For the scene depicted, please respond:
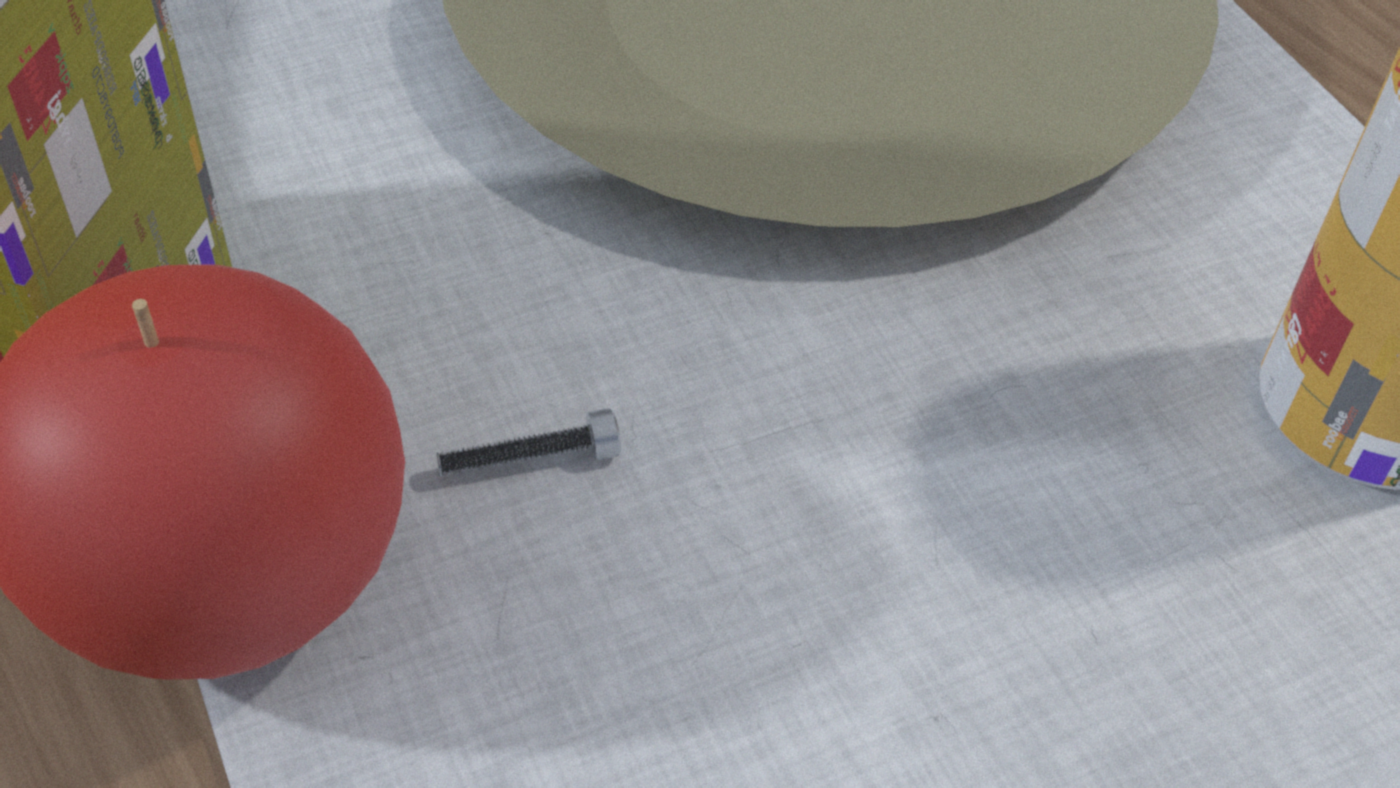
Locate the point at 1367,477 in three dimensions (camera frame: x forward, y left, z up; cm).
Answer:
(38.8, -15.3, -1.9)

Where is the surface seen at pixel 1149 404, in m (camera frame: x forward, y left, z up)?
(0.408, -0.108, -0.003)

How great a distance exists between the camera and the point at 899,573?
375mm

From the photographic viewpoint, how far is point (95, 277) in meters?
0.361

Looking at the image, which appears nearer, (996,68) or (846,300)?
(846,300)

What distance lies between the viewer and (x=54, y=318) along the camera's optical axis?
320 mm

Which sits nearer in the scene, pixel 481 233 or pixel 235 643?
pixel 235 643

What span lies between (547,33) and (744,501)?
161 mm

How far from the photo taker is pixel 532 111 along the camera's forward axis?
44.1 cm

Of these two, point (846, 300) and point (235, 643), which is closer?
point (235, 643)

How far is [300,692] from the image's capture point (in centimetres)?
35.1

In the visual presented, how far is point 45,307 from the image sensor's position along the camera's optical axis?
1.131ft

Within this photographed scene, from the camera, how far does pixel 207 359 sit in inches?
12.14

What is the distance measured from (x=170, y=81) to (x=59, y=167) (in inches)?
1.71

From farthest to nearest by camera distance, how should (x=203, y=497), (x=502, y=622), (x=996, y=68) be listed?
(x=996, y=68)
(x=502, y=622)
(x=203, y=497)

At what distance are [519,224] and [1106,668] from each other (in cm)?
18.6

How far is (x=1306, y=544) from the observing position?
0.383m

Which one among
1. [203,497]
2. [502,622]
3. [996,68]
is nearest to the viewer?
[203,497]

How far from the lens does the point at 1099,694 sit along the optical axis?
1.170 feet

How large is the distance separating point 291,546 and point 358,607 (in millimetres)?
58

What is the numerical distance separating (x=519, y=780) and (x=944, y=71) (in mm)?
243

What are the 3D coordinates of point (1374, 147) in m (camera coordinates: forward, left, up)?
(0.344, -0.137, 0.050)

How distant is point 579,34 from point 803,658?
20.5 centimetres
